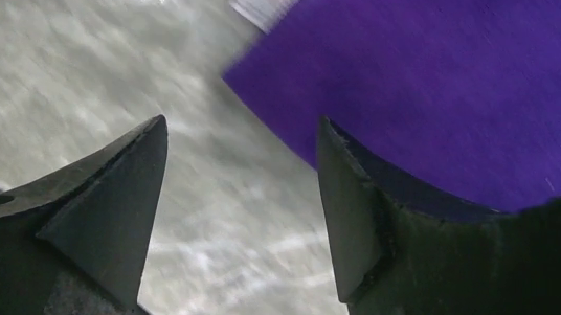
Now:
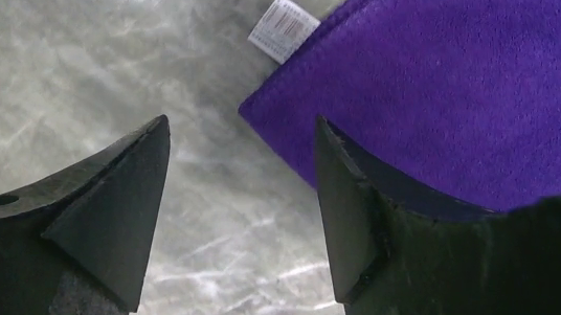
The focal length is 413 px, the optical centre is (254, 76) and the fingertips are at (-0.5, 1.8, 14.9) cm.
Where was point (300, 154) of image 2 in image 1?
[286, 123]
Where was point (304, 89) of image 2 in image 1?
[286, 55]
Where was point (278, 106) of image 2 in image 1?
[262, 72]
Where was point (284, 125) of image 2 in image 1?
[267, 91]
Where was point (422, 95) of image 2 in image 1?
[402, 60]
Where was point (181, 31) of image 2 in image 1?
out of view
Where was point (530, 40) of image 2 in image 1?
[512, 4]
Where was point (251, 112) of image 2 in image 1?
[235, 79]
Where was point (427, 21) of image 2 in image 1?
out of view
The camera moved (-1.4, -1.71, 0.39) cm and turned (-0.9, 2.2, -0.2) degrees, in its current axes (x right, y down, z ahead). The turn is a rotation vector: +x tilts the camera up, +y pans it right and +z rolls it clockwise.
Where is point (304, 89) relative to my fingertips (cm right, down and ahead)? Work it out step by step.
Match in image 1: (286, 55)
Lens distortion: small
Without the rotation = (286, 55) rotated by (0.9, -2.2, 0.2) degrees = (270, 49)
Shift in y = 49 − 89 = -40 px
Pixels from centre = 49 − 76 = -27 px
Depth = (focal length × move down − pixels from centre × move ahead) ÷ shift = (413 × (-1.71) − (-27) × 0.39) ÷ (-40) = (-706.23 − (-10.53)) ÷ (-40) = -695.7 ÷ (-40) = 17.4 cm
Right of the camera = (x − centre x) × depth ÷ focal length = (304 − 254) × 17.4 ÷ 413 = 2.1 cm
Down from the camera = (y − centre y) × depth ÷ focal length = (89 − 76) × 17.4 ÷ 413 = 0.5 cm
From the fingertips = (right, down, depth) − fingertips = (2.1, 0.5, 17.4) − (-0.5, 1.8, 14.9) = (2.6, -1.3, 2.5) cm
If I closed now, would that point be between the fingertips? no
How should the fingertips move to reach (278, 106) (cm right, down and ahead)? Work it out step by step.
Match in image 1: (262, 72)
Lens distortion: small
Without the rotation = (262, 72) rotated by (0.9, -2.2, 0.2) degrees = (246, 66)
Shift in y = 66 − 106 = -40 px
Pixels from centre = 66 − 76 = -10 px
Depth = (focal length × move down − pixels from centre × move ahead) ÷ shift = (413 × (-1.71) − (-10) × 0.39) ÷ (-40) = (-706.23 − (-3.9)) ÷ (-40) = -702.33 ÷ (-40) = 17.6 cm
Right of the camera = (x − centre x) × depth ÷ focal length = (278 − 254) × 17.6 ÷ 413 = 1.0 cm
Down from the camera = (y − centre y) × depth ÷ focal length = (106 − 76) × 17.6 ÷ 413 = 1.3 cm
From the fingertips = (right, down, depth) − fingertips = (1.0, 1.3, 17.6) − (-0.5, 1.8, 14.9) = (1.5, -0.5, 2.7) cm
If I closed now, would that point be between the fingertips? no
